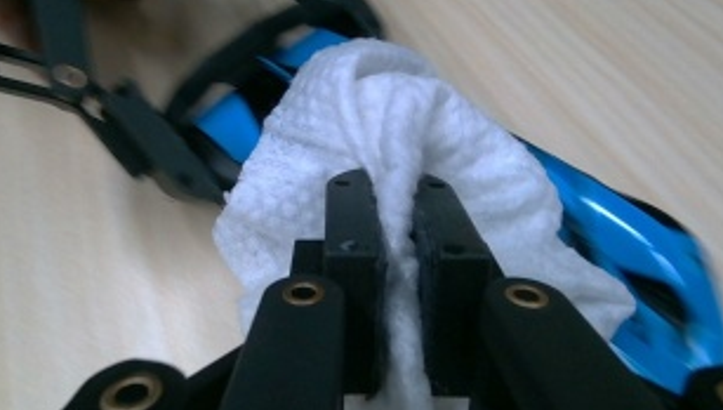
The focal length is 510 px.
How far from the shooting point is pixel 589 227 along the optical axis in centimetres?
11.0

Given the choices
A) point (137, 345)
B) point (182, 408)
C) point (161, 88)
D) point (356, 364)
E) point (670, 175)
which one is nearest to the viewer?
point (182, 408)

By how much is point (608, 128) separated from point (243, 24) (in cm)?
13.6

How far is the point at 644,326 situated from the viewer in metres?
0.098

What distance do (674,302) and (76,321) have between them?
14.2 centimetres

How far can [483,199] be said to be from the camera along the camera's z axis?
10.2 cm

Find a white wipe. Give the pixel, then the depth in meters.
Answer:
(389, 144), 0.091 meters

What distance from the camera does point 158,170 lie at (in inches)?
5.03

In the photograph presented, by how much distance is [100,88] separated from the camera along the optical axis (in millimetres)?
121

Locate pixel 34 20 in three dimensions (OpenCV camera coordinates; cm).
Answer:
(-8.0, -4.5, 11.7)

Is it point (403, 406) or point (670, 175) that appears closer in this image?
point (403, 406)

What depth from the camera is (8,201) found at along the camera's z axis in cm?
15.7

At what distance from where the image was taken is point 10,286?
142mm

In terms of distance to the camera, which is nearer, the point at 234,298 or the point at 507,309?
the point at 507,309

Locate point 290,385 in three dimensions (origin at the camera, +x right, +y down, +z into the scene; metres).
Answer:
(-0.007, 0.018, 0.052)

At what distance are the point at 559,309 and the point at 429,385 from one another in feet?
0.082

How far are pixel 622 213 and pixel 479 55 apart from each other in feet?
0.272

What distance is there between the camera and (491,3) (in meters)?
0.195
